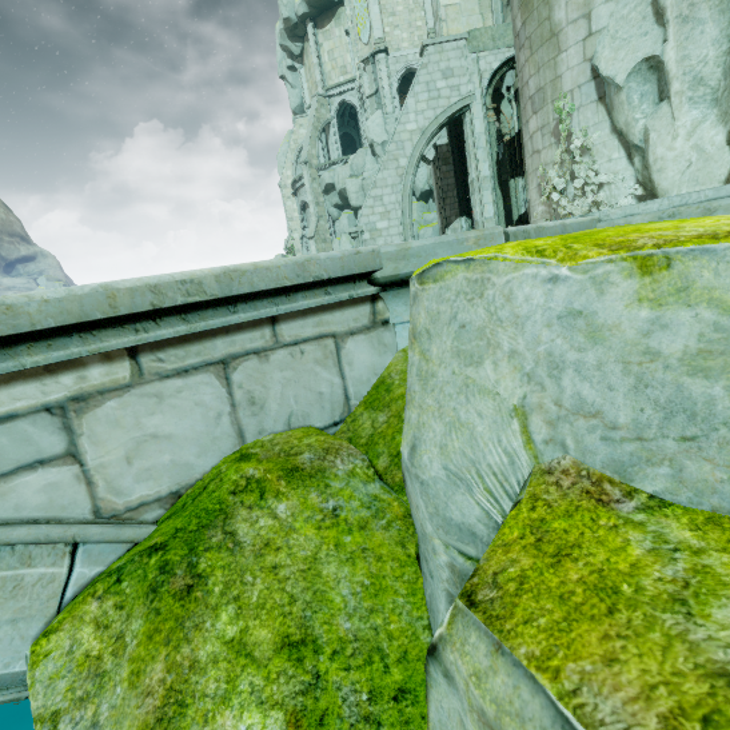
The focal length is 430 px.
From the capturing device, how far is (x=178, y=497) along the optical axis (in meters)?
2.45

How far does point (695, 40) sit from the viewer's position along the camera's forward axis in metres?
6.67

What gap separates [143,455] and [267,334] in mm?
984

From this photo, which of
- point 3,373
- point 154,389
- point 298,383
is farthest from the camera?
point 298,383

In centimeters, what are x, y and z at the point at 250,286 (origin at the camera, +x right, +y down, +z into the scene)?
(-68, -47, 249)

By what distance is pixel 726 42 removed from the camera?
6496 mm

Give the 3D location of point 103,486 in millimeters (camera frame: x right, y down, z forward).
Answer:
(-1365, 630, 2207)

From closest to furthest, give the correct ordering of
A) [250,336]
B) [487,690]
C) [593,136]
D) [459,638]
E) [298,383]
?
[487,690], [459,638], [250,336], [298,383], [593,136]

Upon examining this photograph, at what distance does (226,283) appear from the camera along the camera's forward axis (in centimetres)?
241

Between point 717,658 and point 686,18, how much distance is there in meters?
9.50

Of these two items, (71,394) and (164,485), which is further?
(164,485)

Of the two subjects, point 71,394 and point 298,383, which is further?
point 298,383

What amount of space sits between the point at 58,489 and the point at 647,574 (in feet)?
7.95

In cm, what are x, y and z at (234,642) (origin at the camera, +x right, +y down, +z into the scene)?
(-55, 115, 178)

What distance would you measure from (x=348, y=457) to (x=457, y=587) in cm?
112

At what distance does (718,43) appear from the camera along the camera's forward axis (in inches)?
257

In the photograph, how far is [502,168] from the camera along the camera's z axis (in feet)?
91.7

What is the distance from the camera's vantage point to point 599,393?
1.16 meters

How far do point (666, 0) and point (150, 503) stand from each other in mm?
9982

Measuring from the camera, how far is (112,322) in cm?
213

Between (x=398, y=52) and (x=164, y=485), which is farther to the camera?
(x=398, y=52)

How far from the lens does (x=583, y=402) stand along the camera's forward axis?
46.7 inches

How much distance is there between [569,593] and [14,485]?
2345 mm
